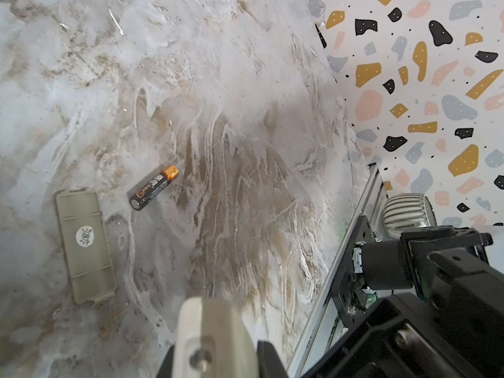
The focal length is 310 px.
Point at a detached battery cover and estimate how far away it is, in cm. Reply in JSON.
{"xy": [79, 215], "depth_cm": 17.1}
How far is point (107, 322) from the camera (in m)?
0.172
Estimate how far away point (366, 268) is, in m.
0.423
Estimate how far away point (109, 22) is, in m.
0.220
